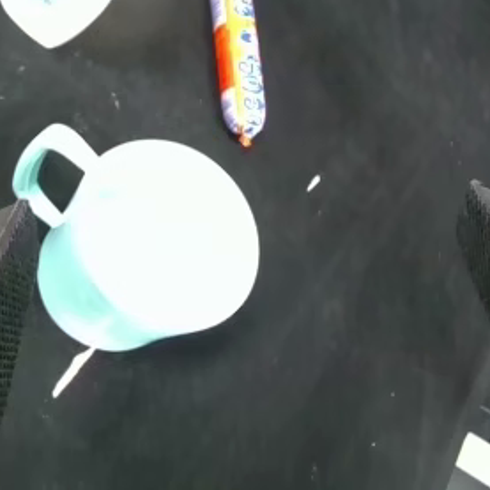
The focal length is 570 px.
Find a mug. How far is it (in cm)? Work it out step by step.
Position in the image: (151, 245)
Edges: (119, 146), (167, 337)
Apparent size = sqrt((167 - 119)^2 + (337 - 146)^2) = 197 px
Actual size: about 7.5 cm
Distance = focal length * actual size / apparent size = 570 * 7.5 / 197 = 21.7 cm
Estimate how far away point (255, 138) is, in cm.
38.0
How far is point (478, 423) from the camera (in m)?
0.45
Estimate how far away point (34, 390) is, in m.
0.27
